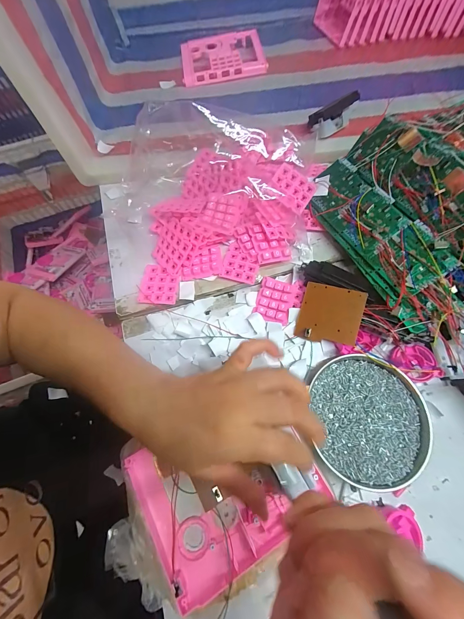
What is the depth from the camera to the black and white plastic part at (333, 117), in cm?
43.3
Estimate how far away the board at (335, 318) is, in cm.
33.5
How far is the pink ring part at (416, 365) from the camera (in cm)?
32.2
